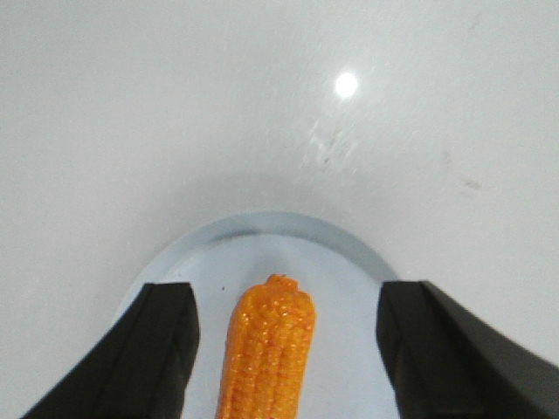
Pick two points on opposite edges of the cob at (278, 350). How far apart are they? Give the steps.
Physical span ≈ 4.0 cm
Edges: (227, 343), (307, 354)
Span in pixels = √((307 − 227)² + (354 − 343)²) = 81 px
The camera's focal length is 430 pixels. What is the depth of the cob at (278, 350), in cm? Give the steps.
Depth = focal length × physical span ÷ span in pixels = 430 × 4.0 ÷ 81 = 21.2 cm
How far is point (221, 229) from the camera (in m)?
0.242
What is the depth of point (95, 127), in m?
0.270
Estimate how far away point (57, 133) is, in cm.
27.0
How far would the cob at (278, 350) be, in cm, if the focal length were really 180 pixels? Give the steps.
Depth = focal length × physical span ÷ span in pixels = 180 × 4.0 ÷ 81 = 8.9 cm
